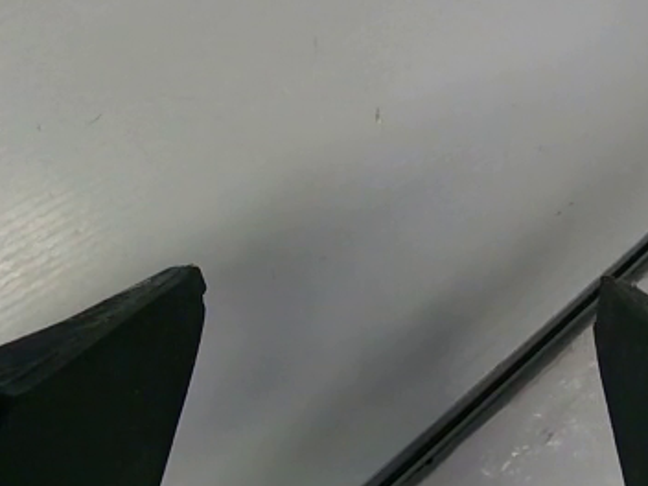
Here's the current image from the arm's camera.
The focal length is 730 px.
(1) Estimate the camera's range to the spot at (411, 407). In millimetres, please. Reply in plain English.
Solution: The distance from the camera to the spot at (411, 407) is 273 mm.
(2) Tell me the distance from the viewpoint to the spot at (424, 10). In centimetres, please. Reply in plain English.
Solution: Along the camera's viewing axis, the spot at (424, 10) is 28.2 cm out.
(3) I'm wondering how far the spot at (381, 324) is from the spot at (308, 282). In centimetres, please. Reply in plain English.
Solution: The spot at (308, 282) and the spot at (381, 324) are 3.2 cm apart.
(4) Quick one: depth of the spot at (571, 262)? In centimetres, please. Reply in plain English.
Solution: Relative to the camera, the spot at (571, 262) sits at a depth of 29.5 cm.
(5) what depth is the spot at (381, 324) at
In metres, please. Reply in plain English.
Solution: Relative to the camera, the spot at (381, 324) sits at a depth of 0.271 m.
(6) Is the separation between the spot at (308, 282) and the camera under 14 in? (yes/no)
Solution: Yes.
